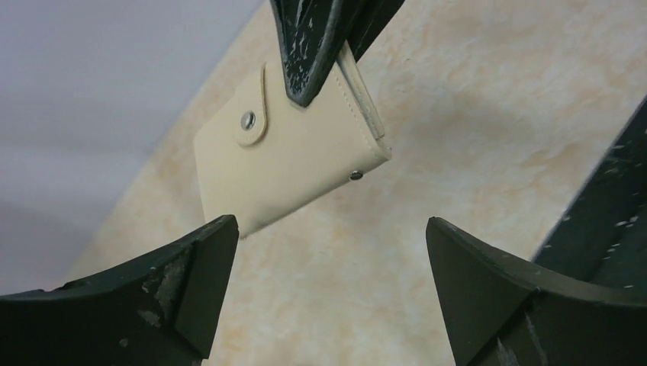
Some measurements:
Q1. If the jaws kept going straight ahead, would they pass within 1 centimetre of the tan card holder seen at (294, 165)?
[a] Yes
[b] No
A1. [b] No

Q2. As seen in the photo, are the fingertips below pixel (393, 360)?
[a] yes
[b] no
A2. [b] no

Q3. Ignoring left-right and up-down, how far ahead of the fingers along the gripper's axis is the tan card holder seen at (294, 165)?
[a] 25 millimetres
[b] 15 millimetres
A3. [a] 25 millimetres

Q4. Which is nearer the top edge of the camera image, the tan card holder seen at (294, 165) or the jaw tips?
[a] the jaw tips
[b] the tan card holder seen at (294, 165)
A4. [b] the tan card holder seen at (294, 165)

